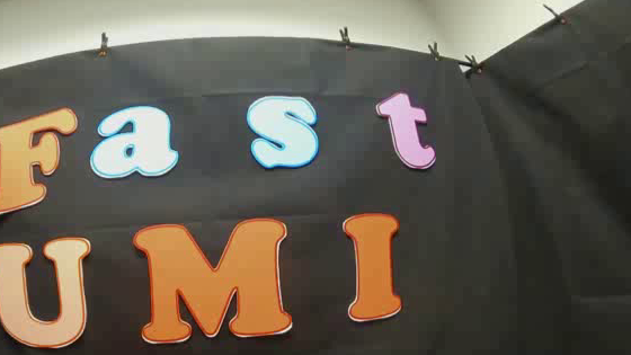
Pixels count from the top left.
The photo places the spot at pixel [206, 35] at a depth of 115.8 cm.
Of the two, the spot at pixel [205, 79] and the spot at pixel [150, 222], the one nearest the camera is the spot at pixel [150, 222].
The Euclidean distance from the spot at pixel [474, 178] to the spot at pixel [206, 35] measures 107.7 cm.
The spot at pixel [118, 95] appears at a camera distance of 92.8 cm.
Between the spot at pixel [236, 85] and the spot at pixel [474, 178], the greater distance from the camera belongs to the spot at pixel [474, 178].
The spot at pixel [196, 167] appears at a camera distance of 90.6 cm.
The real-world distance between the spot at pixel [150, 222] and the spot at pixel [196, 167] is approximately 20.4 cm.
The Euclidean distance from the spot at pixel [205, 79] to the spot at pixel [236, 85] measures 9.3 cm.
